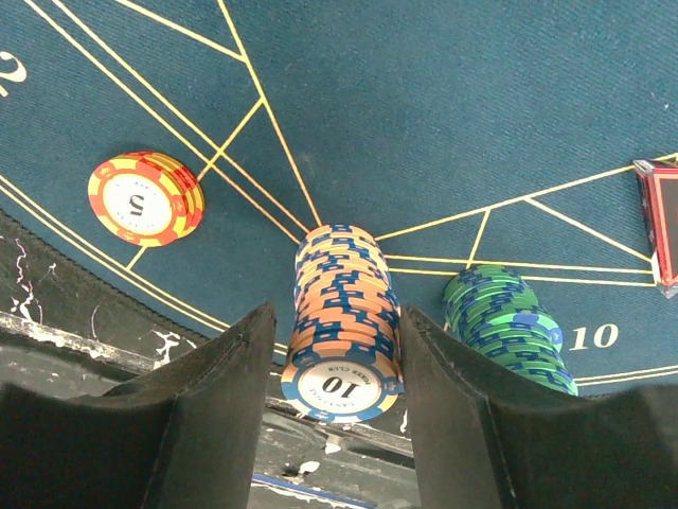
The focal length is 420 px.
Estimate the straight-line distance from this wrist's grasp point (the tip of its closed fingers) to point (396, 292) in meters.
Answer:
0.060

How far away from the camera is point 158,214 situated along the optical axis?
0.171m

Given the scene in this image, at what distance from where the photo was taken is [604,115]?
150 millimetres

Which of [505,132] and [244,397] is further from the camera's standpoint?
[505,132]

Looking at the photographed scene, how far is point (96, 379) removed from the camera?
0.868ft

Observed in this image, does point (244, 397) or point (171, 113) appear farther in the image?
point (171, 113)

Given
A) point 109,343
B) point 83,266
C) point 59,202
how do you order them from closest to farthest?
point 59,202
point 83,266
point 109,343

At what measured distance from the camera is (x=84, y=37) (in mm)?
143

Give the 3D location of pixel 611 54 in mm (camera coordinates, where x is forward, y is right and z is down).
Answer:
(139, 92, -69)

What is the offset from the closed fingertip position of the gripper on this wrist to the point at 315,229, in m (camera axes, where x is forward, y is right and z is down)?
(0.034, -0.009, -0.033)

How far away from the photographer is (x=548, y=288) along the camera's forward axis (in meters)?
0.196

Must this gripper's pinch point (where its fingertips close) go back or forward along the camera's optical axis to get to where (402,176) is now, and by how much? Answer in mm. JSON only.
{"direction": "forward", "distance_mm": 19}

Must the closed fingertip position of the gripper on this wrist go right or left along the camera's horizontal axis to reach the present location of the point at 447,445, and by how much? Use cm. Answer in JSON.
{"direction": "right", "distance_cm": 2.3}

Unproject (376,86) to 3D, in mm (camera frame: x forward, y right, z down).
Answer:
(149, 13, -62)

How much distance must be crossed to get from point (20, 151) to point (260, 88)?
0.343 ft

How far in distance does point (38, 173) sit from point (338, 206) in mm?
127

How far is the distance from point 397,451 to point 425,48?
0.260 metres

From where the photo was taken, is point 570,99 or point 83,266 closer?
point 570,99

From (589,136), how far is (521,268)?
6.3 centimetres

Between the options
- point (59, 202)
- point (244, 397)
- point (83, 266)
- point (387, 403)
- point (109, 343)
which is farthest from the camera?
point (109, 343)

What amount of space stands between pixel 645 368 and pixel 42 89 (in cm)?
31.3

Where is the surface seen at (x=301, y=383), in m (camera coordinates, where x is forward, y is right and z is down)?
(0.134, -0.012, 0.040)

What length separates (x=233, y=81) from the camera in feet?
0.490

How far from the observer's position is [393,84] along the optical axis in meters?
0.148

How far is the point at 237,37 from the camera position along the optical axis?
141mm

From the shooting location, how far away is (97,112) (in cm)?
15.8

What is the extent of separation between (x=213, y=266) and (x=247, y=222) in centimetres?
3.1
